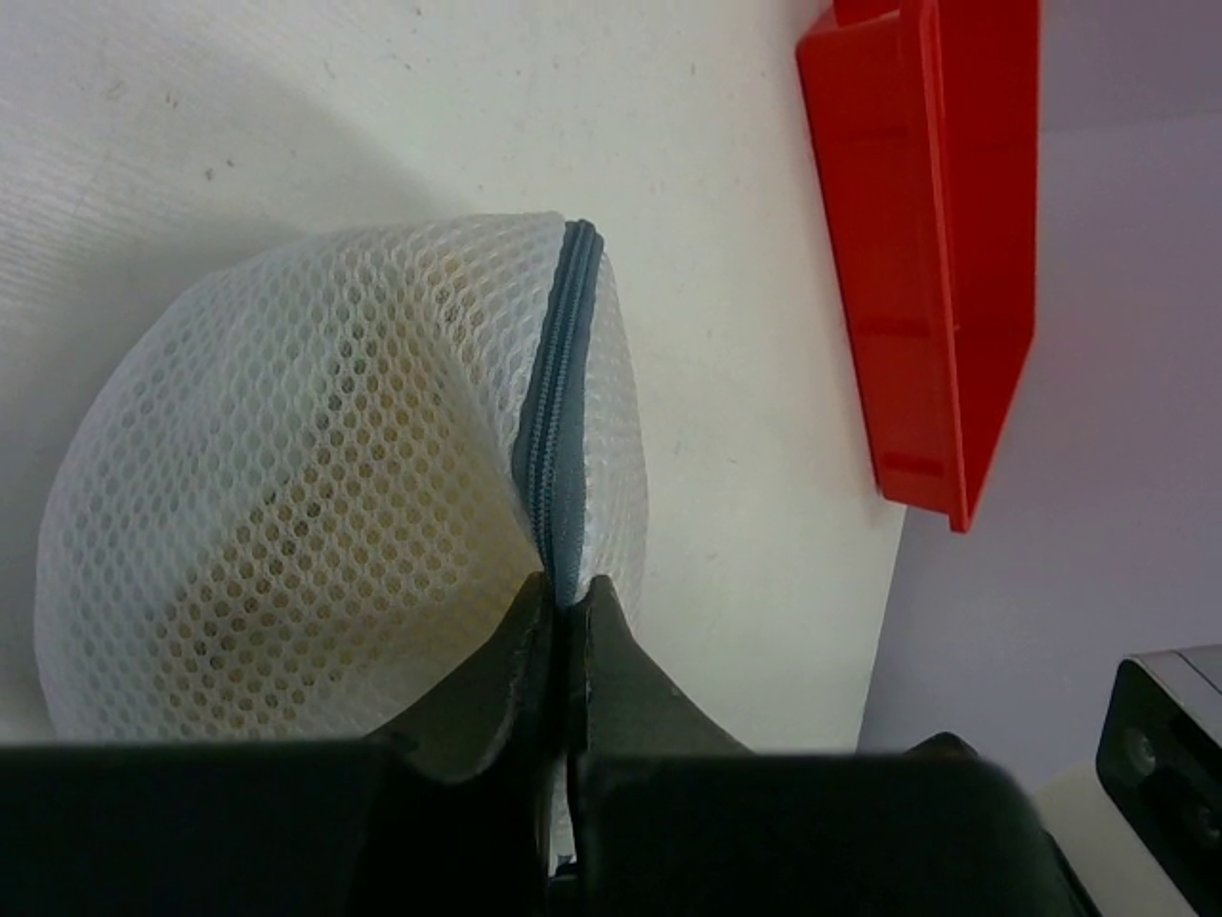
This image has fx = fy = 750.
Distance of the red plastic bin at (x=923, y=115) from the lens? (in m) The distance from the camera to the red plastic bin at (x=923, y=115) is 0.404 m.
